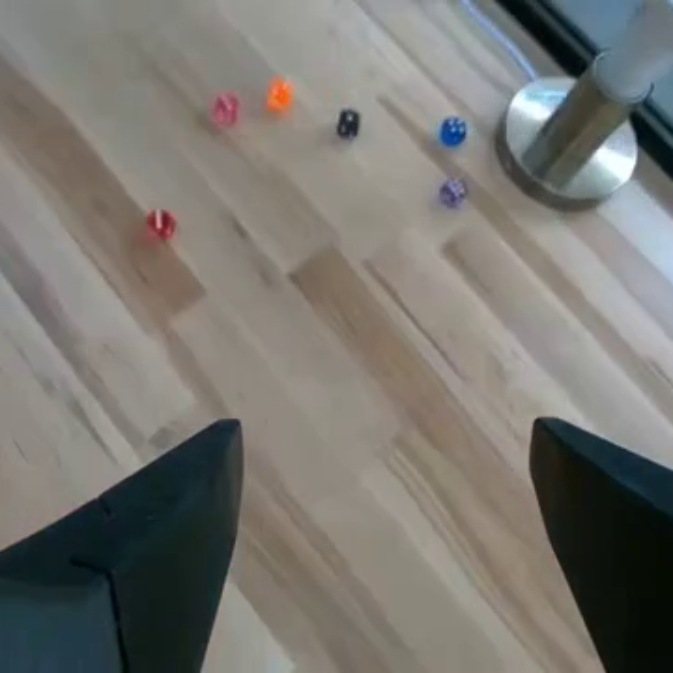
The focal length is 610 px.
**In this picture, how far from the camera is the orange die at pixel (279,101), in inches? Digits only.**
16.2

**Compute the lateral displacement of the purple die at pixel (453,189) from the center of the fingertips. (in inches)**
right by 2.5

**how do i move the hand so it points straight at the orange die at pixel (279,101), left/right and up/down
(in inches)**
left by 2.1, then up by 2.4

